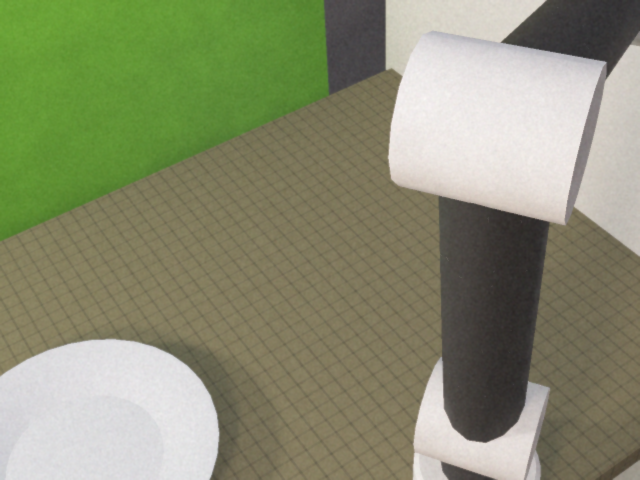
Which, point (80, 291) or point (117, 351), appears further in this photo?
point (80, 291)

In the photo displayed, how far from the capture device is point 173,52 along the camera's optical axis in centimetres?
123.6

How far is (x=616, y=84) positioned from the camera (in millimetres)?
878

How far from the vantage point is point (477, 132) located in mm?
417

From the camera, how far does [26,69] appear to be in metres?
1.129

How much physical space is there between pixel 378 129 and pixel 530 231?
0.659 meters

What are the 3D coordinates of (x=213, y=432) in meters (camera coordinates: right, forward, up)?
(-0.092, 0.806, -0.166)

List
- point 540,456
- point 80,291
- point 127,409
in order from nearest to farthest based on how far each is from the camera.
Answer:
point 540,456
point 127,409
point 80,291

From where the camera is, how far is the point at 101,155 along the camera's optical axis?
1268 mm

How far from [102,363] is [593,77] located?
595mm

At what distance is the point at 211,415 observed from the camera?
819 millimetres

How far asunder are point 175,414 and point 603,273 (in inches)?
17.51

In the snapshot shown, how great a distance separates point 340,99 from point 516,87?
765 millimetres

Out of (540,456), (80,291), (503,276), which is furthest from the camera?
(80,291)

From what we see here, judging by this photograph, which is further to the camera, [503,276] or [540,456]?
[540,456]

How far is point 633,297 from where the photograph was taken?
36.14 inches

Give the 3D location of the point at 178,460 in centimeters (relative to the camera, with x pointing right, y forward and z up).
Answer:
(-12.1, 80.4, -18.9)

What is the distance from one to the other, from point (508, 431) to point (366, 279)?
12.18 inches

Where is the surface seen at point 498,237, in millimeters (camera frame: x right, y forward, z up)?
(90, 474, 1)

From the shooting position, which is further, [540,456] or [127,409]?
[127,409]

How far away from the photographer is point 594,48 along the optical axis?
1.658 ft

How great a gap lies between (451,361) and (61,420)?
40.7 cm

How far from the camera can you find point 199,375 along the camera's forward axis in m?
0.878
